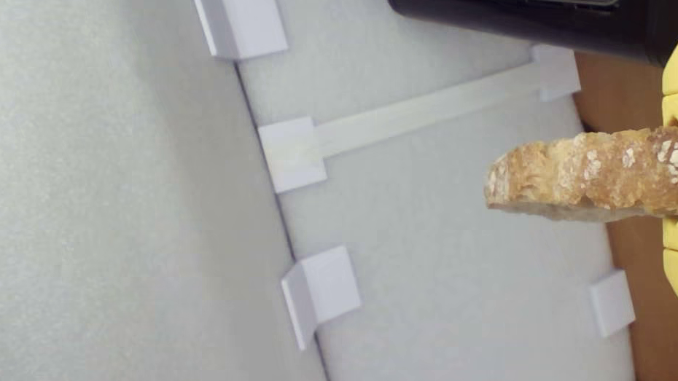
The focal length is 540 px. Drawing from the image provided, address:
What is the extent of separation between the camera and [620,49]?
0.358m

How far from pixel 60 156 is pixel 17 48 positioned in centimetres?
7.3

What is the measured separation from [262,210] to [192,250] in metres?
0.125

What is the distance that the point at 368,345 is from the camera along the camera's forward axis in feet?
2.108

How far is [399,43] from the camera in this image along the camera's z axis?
0.651 metres

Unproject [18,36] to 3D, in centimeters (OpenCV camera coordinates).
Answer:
(-20.5, -9.9, 35.9)

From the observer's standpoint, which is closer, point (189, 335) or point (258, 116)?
point (189, 335)

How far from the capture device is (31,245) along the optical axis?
345 mm

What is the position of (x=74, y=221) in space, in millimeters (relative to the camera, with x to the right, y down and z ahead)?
(-170, 20, 364)

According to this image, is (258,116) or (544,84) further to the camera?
(544,84)

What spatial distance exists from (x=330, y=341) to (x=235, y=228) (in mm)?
208

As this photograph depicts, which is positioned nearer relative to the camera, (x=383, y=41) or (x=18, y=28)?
(x=18, y=28)

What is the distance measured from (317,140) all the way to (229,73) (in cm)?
12.1

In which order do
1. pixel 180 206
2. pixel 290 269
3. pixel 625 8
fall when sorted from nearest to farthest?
pixel 625 8
pixel 180 206
pixel 290 269

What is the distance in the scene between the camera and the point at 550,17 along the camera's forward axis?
1.323 feet

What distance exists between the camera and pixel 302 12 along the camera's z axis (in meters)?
0.606

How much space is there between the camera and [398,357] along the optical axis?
657 mm

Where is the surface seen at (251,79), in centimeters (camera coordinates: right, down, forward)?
(-9.5, -12.0, 58.6)

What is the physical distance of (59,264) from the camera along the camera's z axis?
354 millimetres

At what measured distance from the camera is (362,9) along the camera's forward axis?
0.633 metres

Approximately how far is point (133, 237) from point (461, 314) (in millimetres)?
443

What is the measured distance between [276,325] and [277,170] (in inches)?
6.52

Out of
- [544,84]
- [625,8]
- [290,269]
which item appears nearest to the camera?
[625,8]
